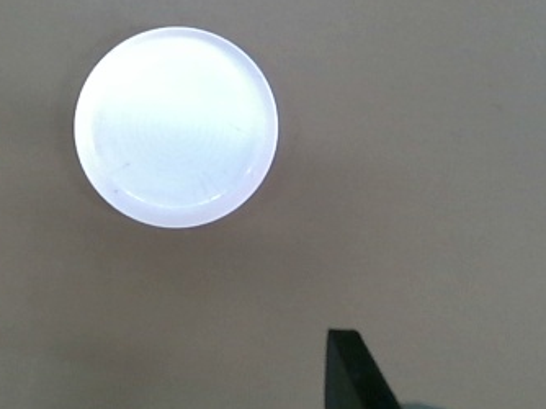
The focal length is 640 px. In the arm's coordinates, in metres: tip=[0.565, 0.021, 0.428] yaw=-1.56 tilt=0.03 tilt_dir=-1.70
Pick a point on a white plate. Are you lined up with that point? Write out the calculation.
White plate: at (175, 130)
Spot straight below the gripper: (158, 123)
Error right in the image ≈ 0.017 m
Error up in the image ≈ -0.006 m
Image right, in the arm's axes = (cos(yaw), sin(yaw)) = (cos(-1.56), sin(-1.56)) = (0.011, -1.000)
Image up, in the arm's axes = (-sin(yaw), cos(yaw)) = (1.000, 0.011)
Move = error right * image right + error up * image up = 0.017 * (0.011, -1.000) + (-0.006) * (1.000, 0.011) = (-0.006, -0.017) m
Goal = tip + move = (0.565, 0.021) + (-0.006, -0.017) = (0.559, 0.004) m
Distance to move = sqrt((-0.006)^2 + (-0.017)^2) = 0.018 m
Lined up (within 0.02 m)? 0.018 < 0.02, so yes
